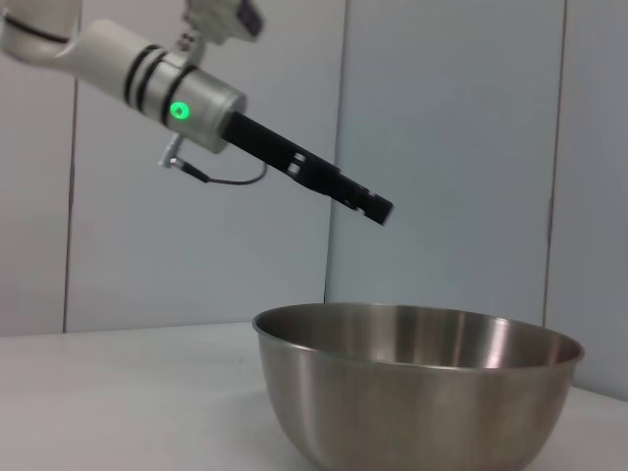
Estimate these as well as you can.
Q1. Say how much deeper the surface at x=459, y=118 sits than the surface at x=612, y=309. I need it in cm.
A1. Depth difference is 16.0 cm.

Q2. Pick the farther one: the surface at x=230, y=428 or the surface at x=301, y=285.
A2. The surface at x=301, y=285 is farther.

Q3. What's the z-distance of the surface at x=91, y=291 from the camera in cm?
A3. The depth is 77.3 cm.

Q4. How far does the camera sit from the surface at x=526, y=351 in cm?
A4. 43.2 cm from the camera.

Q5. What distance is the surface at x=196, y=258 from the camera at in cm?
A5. Somewhere near 85.5 cm.

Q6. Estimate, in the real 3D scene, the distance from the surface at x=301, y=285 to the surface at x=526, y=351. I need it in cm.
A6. About 56.7 cm.

